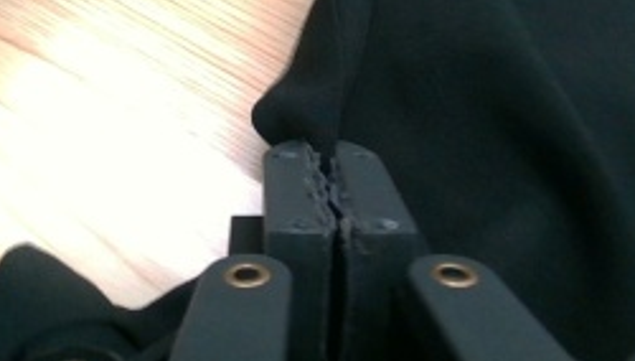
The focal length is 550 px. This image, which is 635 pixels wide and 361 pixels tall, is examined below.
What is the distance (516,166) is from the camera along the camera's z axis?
0.347ft

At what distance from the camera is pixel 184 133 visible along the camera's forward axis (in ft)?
0.41

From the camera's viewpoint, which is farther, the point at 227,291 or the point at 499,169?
the point at 499,169

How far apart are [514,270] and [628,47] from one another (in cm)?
7.3

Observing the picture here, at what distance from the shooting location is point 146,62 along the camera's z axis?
132 mm

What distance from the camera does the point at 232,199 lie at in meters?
0.12

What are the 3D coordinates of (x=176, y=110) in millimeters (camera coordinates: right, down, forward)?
(-33, -16, 127)

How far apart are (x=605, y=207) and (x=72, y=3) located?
0.13 metres

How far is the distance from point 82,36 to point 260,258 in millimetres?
92

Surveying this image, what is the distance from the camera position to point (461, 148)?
10.8 cm

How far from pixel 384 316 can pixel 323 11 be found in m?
0.07

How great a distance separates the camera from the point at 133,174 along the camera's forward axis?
11.9 centimetres

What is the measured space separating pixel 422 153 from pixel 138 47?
75mm

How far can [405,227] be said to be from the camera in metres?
0.08

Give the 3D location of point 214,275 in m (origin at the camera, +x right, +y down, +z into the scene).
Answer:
(-0.013, 0.012, 0.069)

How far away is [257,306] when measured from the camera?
0.210ft

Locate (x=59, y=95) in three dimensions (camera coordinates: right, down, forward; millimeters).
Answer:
(-61, -20, 125)

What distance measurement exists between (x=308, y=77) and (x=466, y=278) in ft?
0.17

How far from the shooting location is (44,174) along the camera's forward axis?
11.6cm
